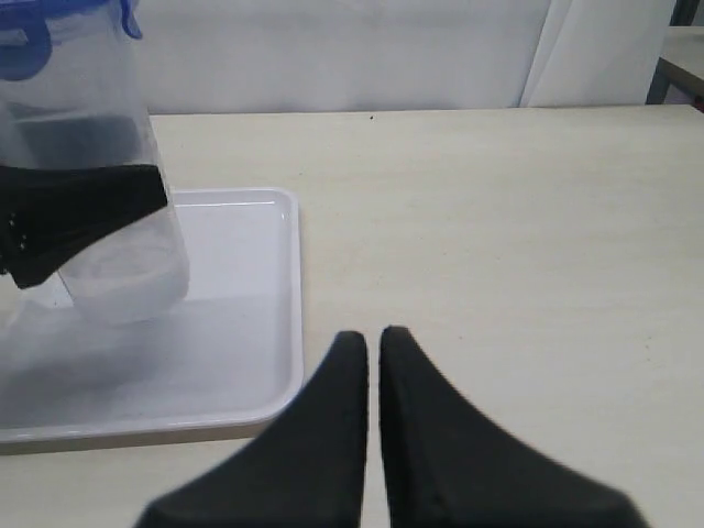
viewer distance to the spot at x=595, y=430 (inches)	12.8
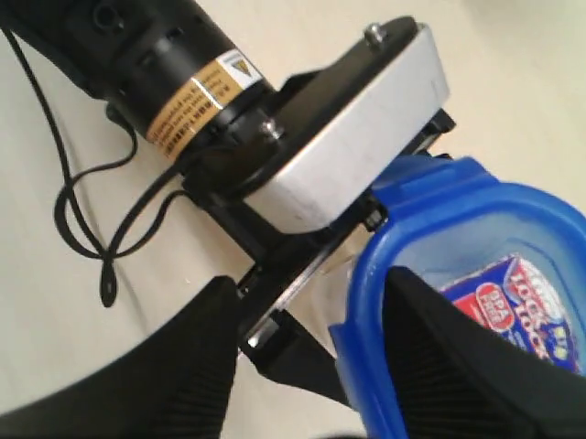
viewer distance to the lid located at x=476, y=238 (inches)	5.0
